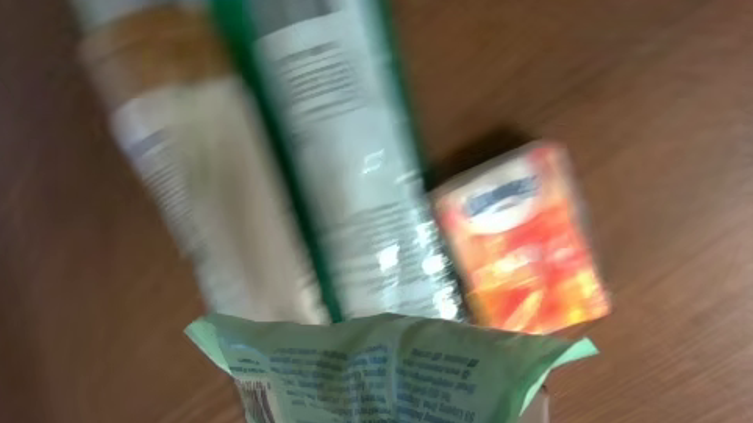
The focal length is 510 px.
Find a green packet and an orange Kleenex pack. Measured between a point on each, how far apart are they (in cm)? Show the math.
Green packet: pixel (430, 380), depth ~ 8.7 cm
Orange Kleenex pack: pixel (506, 203), depth ~ 20.6 cm
Offset across the image ~ 5.6 cm
Depth offset = 20.6 - 8.7 = 11.9 cm
Straight-line distance = sqrt(offset across the image**2 + depth offset**2) = sqrt(5.6**2 + 11.9**2) = 13.2 cm
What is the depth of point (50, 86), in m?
0.255
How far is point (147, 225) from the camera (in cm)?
26.9
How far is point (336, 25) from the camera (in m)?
0.211
